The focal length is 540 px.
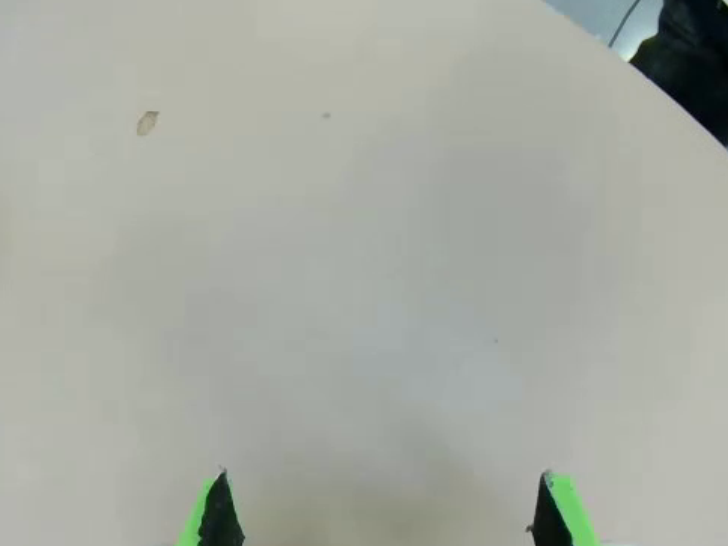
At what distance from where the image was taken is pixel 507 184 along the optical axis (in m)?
0.29

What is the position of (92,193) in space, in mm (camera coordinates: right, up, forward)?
(-143, 44, 263)

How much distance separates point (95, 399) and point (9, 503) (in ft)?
0.24

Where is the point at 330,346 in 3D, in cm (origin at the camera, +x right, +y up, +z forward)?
(-1.6, -3.5, 25.6)

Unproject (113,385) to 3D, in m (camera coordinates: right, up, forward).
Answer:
(-0.120, -0.052, 0.239)

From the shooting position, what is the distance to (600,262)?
0.933ft

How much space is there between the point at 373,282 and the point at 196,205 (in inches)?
3.85

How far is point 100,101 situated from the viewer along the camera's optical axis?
0.914 feet

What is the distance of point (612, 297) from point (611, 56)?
0.17 meters

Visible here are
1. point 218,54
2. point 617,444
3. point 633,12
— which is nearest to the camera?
point 617,444

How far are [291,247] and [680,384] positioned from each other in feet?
0.75

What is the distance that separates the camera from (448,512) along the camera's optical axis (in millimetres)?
240

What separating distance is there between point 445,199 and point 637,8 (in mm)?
1632

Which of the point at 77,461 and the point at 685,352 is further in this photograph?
the point at 685,352

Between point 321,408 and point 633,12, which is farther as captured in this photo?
point 633,12

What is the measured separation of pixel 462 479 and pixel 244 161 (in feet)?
0.63

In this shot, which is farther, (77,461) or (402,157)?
(402,157)

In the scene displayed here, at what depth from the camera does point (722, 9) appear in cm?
46.3

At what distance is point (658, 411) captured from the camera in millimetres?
265

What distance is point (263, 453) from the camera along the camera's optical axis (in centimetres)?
23.9

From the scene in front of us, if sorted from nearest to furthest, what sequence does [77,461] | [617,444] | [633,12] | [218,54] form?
[77,461]
[617,444]
[218,54]
[633,12]

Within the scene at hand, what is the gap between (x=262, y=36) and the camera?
30.0 centimetres

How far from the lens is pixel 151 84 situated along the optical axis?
28.4 cm
